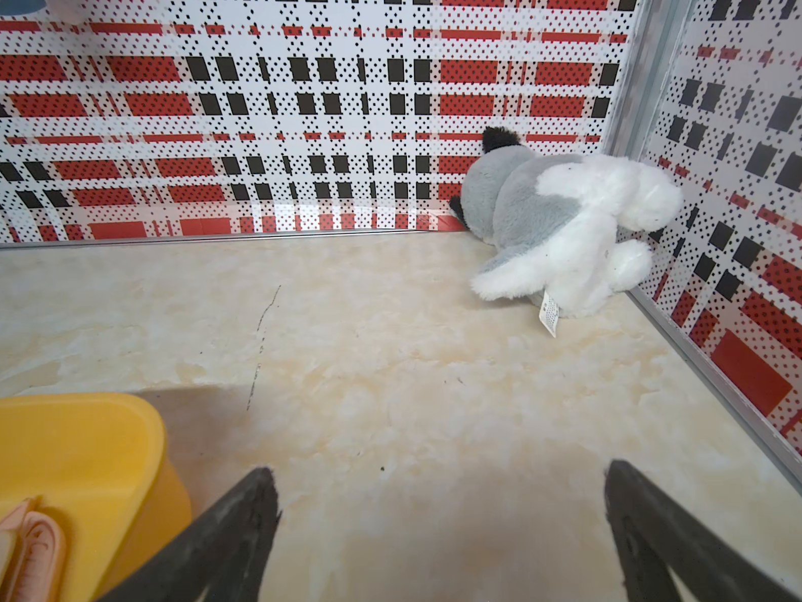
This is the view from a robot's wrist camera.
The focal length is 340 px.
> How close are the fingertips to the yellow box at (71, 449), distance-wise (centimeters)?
About 23.7 centimeters.
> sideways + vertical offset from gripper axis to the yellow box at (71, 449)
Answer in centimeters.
Left by 21.3 centimeters; down by 7.3 centimeters.
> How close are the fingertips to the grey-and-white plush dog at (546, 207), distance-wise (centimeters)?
About 23.0 centimeters.
